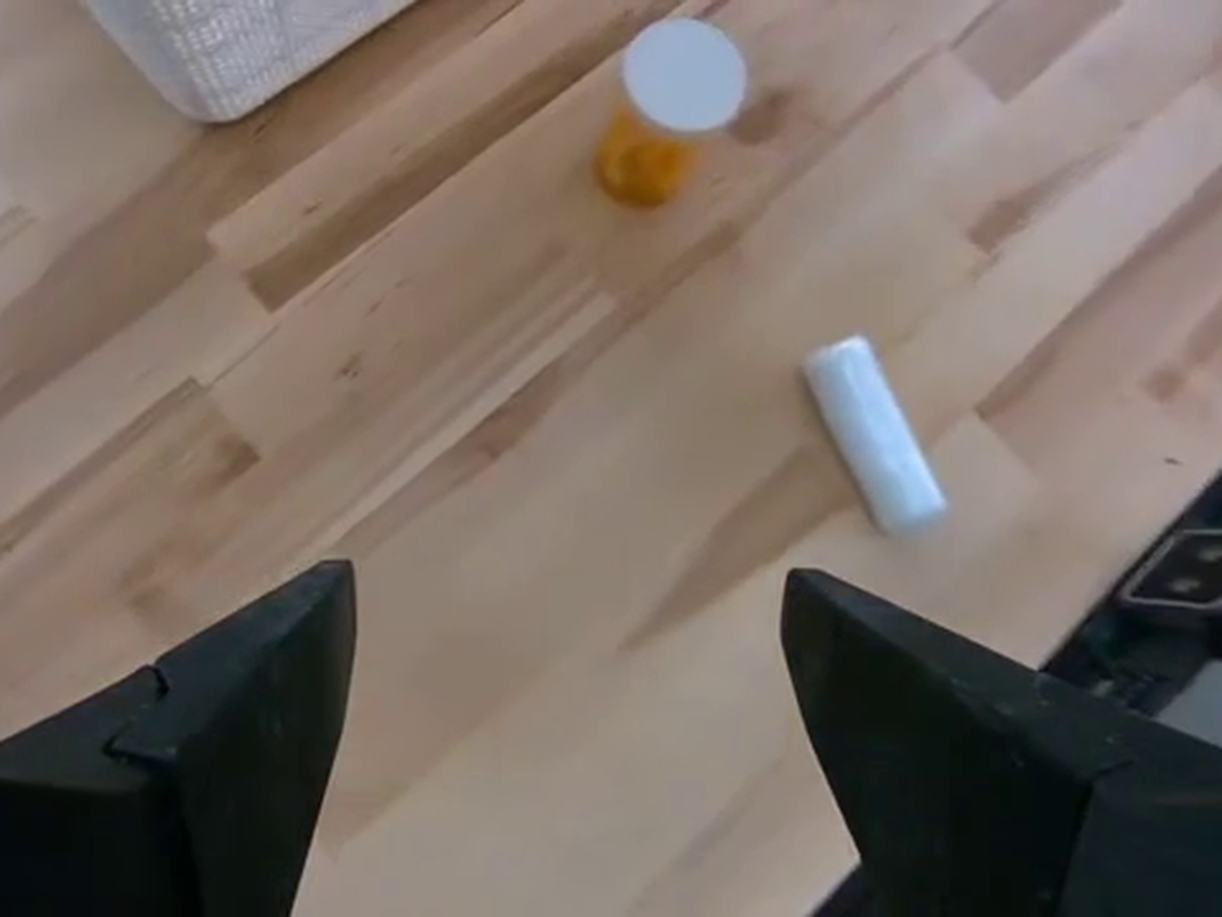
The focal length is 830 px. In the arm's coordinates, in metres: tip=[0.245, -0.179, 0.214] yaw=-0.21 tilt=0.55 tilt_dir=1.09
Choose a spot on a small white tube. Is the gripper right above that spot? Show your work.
Small white tube: pixel (866, 421)
Spot straight below the gripper: (445, 613)
Error right in the picture ≈ 0.165 m
Error up in the picture ≈ 0.075 m
Picture right, in the arm's axes = (cos(yaw), sin(yaw)) = (cos(-0.21), sin(-0.21)) = (0.978, -0.208)
Picture up, in the arm's axes = (-sin(yaw), cos(yaw)) = (0.208, 0.978)
Move = error right × picture right + error up × picture up = 0.165 × (0.978, -0.208) + 0.075 × (0.208, 0.978) = (0.177, 0.039) m
Target = tip + move = (0.245, -0.179) + (0.177, 0.039) = (0.422, -0.140) m
Distance to move = √(0.177² + 0.039²) = 0.181 m
Lined up (within 0.02 m)? 0.181 ≥ 0.02, so no
